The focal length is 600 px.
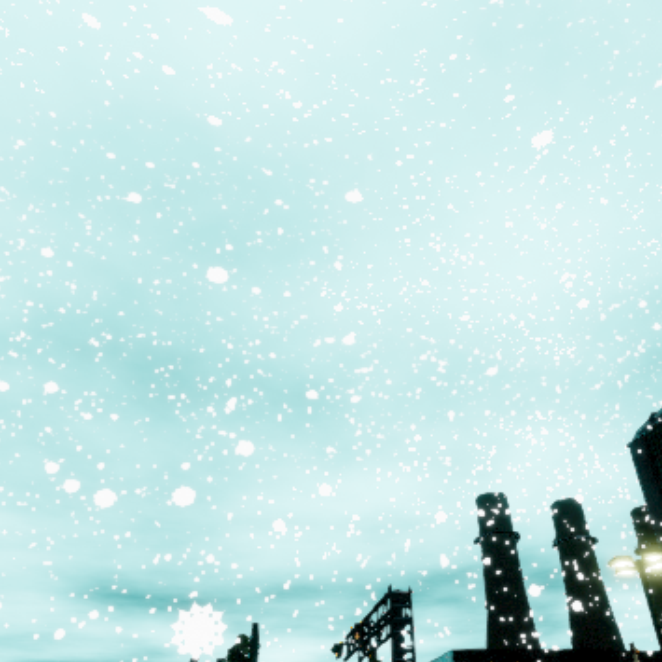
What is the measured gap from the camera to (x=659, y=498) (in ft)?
73.4

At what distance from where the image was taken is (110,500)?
15.9 feet

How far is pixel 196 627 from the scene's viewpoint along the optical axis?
1.61 meters

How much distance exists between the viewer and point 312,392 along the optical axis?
797cm

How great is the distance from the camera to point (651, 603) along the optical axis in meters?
20.8
